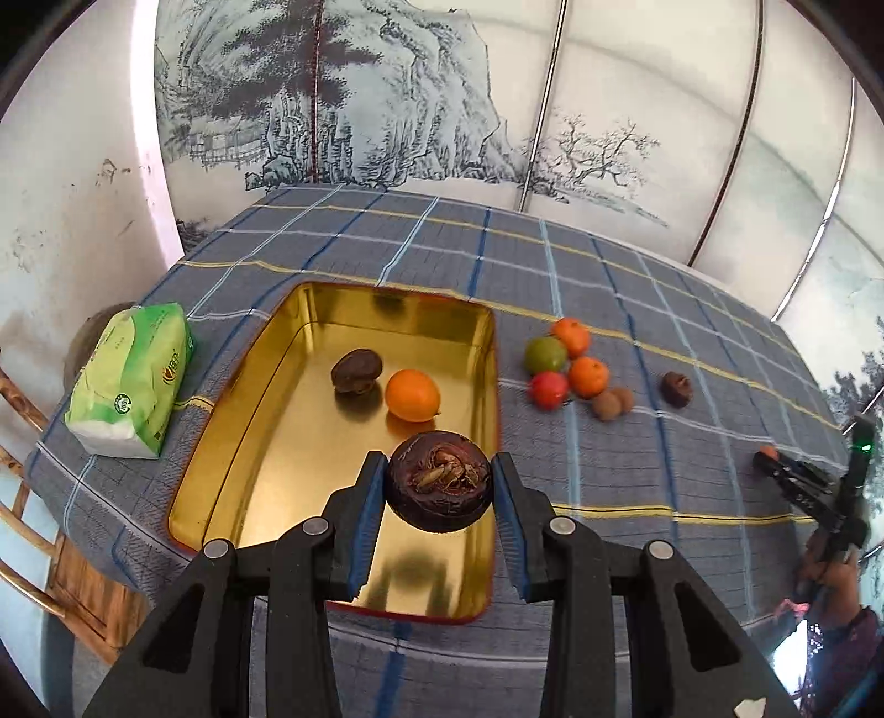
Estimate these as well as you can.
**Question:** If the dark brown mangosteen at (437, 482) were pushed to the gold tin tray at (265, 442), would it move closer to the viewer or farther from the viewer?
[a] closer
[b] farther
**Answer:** b

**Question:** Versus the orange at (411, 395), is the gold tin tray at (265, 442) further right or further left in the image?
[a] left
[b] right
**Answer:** a

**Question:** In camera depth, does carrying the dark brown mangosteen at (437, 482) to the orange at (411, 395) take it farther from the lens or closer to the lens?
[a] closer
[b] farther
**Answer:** b

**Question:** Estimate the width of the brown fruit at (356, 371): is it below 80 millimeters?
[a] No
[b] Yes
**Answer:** b

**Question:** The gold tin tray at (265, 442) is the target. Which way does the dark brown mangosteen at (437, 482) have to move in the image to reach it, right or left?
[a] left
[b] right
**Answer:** a

